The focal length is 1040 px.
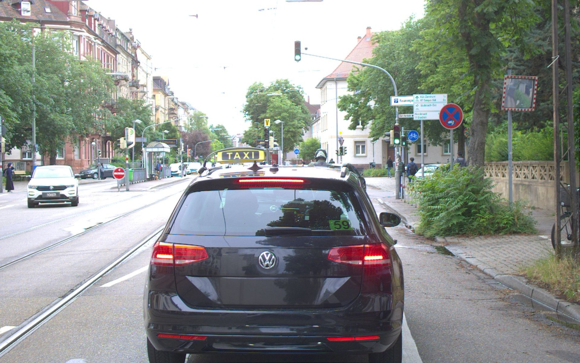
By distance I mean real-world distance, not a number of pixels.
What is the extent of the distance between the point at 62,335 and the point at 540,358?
163 inches

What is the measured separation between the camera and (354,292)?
6.37 meters

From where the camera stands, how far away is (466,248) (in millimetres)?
19530

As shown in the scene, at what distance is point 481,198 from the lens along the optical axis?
71.1 feet

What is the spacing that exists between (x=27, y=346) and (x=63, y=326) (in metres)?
1.03

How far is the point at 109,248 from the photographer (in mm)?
18297

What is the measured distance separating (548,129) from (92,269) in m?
18.7

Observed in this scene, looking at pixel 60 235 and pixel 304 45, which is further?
pixel 304 45

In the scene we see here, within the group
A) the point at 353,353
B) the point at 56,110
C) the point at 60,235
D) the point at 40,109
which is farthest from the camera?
the point at 56,110

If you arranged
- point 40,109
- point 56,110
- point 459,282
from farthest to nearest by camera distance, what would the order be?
point 56,110, point 40,109, point 459,282

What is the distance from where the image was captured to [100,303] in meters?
11.2

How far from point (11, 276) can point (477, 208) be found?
11005 millimetres

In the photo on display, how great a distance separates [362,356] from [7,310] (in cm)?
567

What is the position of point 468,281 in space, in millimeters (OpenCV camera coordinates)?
(2432, 1390, 13964)

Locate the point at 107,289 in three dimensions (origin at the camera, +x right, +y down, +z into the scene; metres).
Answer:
(-2.16, 1.33, 12.37)

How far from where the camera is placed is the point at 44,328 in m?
9.74

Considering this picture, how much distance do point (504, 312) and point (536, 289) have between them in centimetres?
136

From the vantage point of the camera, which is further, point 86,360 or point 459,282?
point 459,282

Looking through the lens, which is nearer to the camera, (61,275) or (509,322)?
(509,322)

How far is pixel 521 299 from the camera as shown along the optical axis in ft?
41.4

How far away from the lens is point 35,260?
53.2ft

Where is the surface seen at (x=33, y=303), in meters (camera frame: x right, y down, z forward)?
(-2.77, 1.36, 11.30)

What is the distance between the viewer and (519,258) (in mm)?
16781
